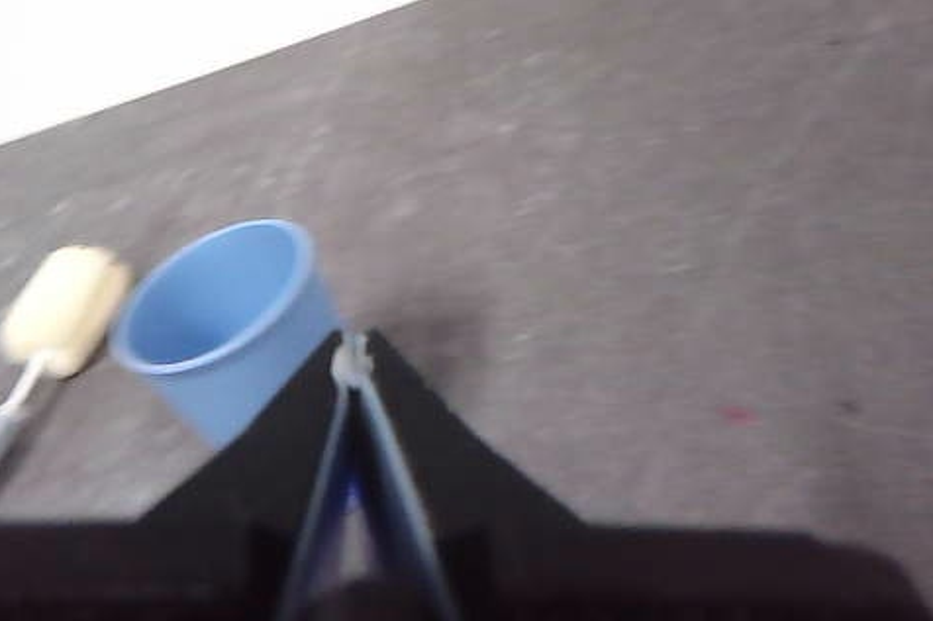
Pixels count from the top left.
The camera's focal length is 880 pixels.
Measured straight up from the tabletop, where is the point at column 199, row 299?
8.6 cm
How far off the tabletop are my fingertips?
19.2 cm
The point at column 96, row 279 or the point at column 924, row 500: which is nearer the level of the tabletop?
the point at column 924, row 500
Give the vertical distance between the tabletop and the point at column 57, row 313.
4.4 cm
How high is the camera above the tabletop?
27.6 cm
